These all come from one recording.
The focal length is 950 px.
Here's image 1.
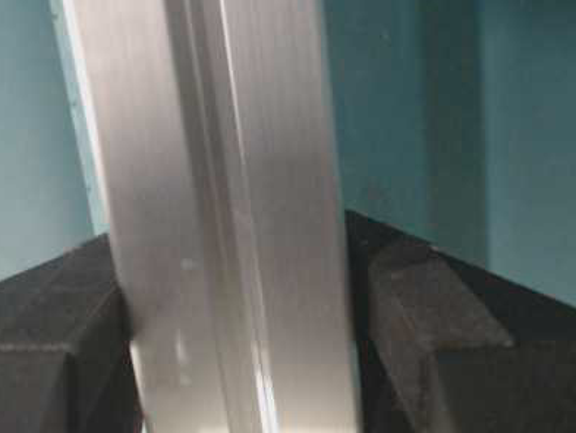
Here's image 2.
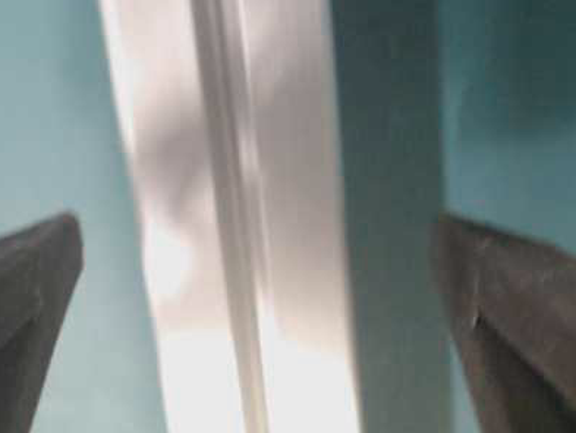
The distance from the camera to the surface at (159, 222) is 5.7 in.
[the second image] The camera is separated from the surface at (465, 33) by 7.2 in.
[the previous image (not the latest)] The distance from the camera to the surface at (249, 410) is 4.9 in.
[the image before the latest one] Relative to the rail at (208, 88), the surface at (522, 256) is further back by 4.1 in.
